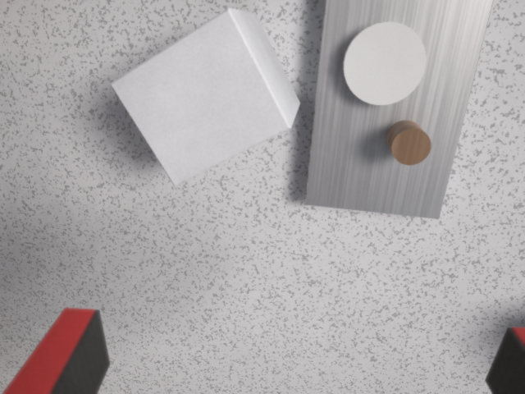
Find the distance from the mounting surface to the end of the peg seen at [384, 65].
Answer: ~0.4 in
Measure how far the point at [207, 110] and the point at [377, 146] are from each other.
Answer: ~3.9 in
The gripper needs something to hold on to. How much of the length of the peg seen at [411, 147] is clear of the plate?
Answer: ~0.8 in
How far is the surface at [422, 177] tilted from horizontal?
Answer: ~0°
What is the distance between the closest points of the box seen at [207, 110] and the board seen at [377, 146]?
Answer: ~0.3 in
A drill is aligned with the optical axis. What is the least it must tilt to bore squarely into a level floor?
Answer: ~24°
